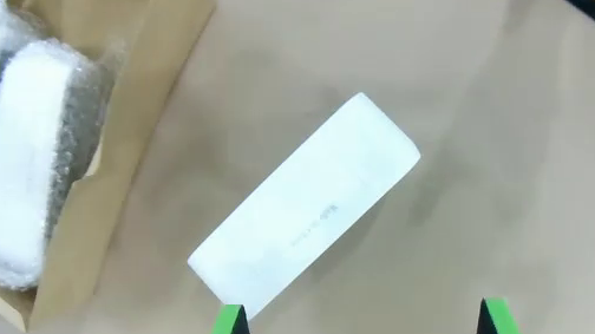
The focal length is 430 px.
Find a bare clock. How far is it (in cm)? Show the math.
Pixel: (306, 207)
Endpoints: (214, 293), (392, 122)
Apparent span = √((392 - 214)² + (293 - 122)²) = 247 px
Actual span ≈ 13.0 cm
Depth = focal length · actual span / apparent span = 430 · 13.0 / 247 = 22.6 cm
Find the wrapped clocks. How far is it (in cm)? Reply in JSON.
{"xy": [26, 133], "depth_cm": 19.7}
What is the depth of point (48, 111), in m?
0.201
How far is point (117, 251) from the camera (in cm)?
28.3
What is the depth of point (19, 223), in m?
0.198
